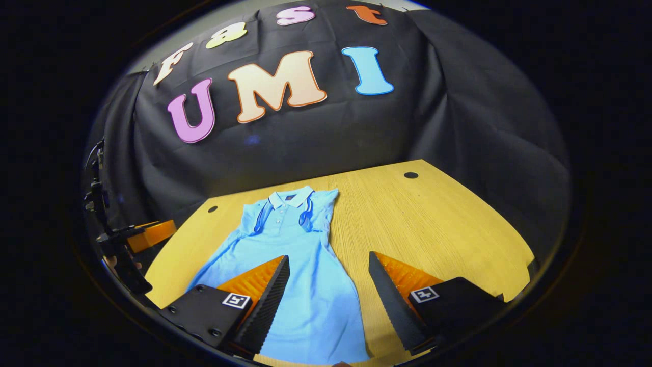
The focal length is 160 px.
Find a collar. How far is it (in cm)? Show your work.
Position in the image: (277, 198)
Edges: (270, 202), (309, 195)
Apparent span = √((309 - 270)² + (202 - 195)²) = 40 px
Physical span ≈ 14.0 cm
Distance from the camera = focal length × physical span / apparent span = 160 × 14.0 / 40 = 56.0 cm
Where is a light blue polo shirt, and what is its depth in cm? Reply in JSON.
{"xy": [281, 233], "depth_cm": 39.0}
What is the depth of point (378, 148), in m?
0.657
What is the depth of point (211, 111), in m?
0.466
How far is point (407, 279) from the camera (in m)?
0.086
